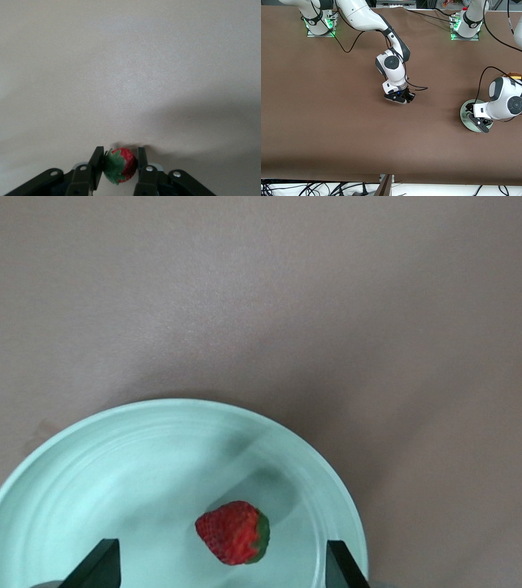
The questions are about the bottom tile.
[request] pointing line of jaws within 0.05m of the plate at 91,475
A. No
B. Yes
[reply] A
